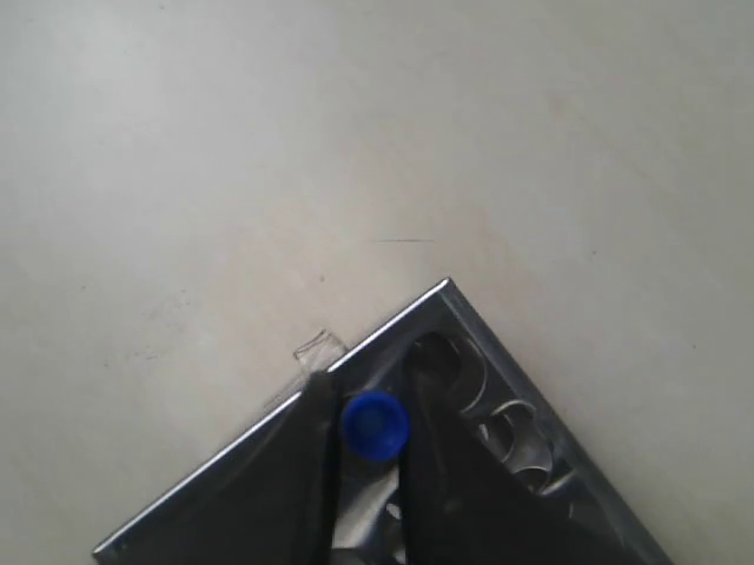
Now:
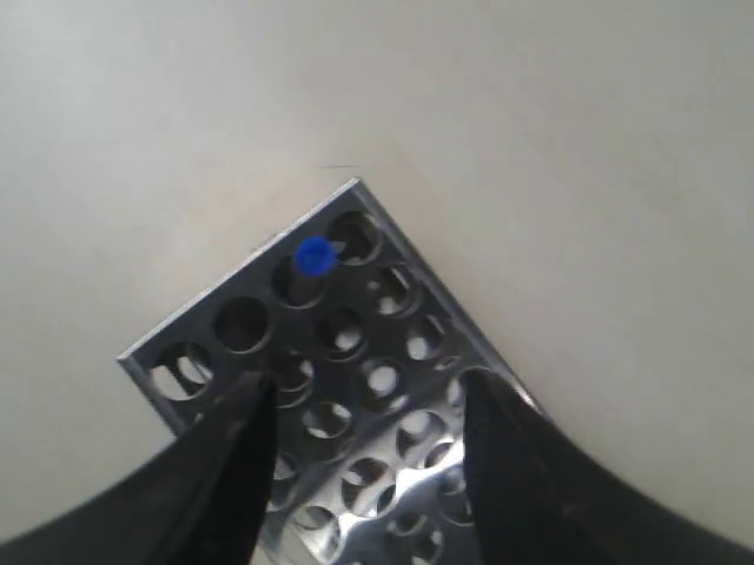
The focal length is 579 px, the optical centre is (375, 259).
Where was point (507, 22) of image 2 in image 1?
[636, 54]
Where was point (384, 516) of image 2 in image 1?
out of view
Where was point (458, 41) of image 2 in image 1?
[571, 79]
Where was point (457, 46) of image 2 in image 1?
[570, 85]
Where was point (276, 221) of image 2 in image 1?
[329, 311]
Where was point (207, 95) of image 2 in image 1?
[249, 149]
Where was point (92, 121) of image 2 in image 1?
[107, 181]
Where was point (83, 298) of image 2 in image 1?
[82, 406]
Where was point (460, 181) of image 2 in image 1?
[573, 262]
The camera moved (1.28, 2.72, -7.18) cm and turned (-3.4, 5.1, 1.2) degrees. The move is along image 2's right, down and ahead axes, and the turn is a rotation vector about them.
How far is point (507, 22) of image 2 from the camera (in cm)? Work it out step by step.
Match in image 1: (636, 54)
Lens distortion: small
Without the rotation = (636, 54) rotated by (3.4, -5.1, -1.2) degrees = (577, 18)
Disparity in x = 577 − 507 = 70 px
Pixels from centre = 577 − 375 = 202 px
Depth = (focal length × move right − pixels from centre × move ahead) ÷ disparity = (579 × 1.28 − 202 × (-7.18)) ÷ 70 = (741.12 − (-1450.36)) ÷ 70 = 2191.48 ÷ 70 = 31.3 cm
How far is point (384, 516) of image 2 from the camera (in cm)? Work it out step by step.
Match in image 1: out of view, so can't triangulate
Estimated depth ≈ 21.3 cm
